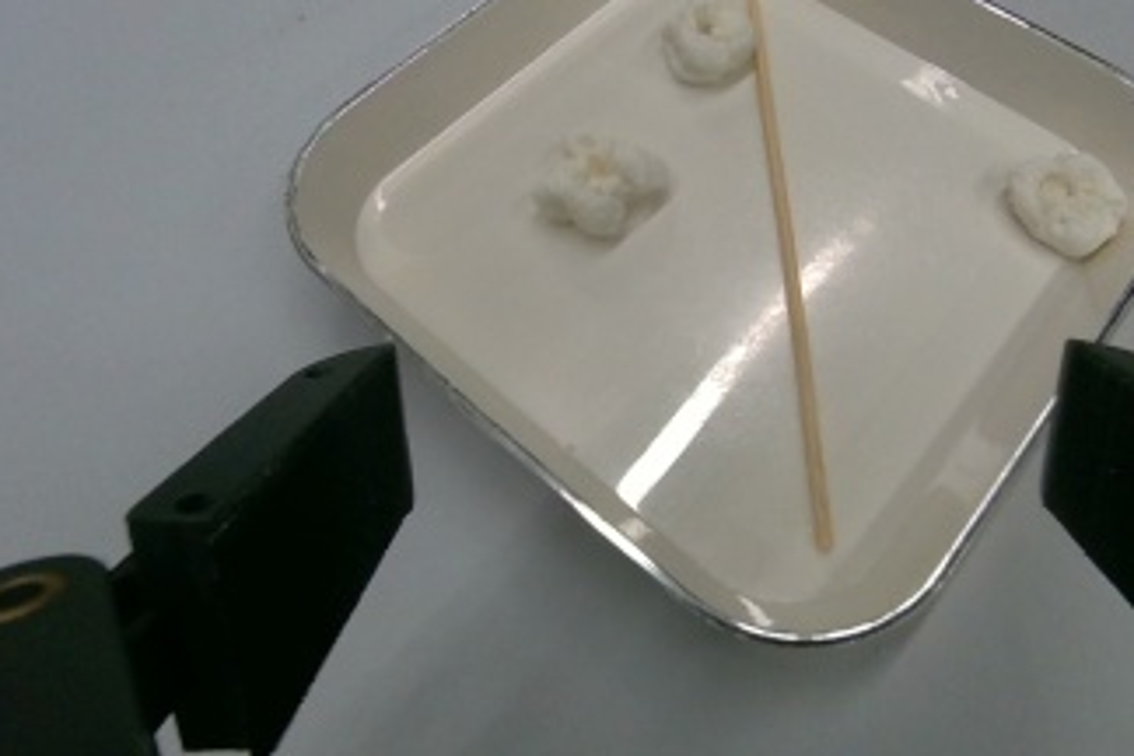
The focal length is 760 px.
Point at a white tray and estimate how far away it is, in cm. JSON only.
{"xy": [607, 344], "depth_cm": 15.8}
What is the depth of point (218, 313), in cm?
16.3
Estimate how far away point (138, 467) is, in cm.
14.8
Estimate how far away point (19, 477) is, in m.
0.147
